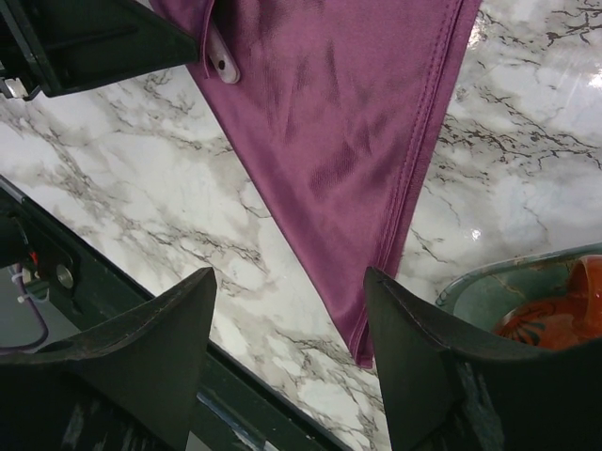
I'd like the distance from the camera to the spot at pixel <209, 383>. ~37.2 cm
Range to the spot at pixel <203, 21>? ~23.3 cm
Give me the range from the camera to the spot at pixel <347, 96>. ~21.3 cm
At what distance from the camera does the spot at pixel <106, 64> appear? ~20.9 cm
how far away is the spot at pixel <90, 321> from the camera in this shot ~44.3 cm
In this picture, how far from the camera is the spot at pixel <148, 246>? ~34.8 cm
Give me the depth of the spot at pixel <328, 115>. ~22.2 cm
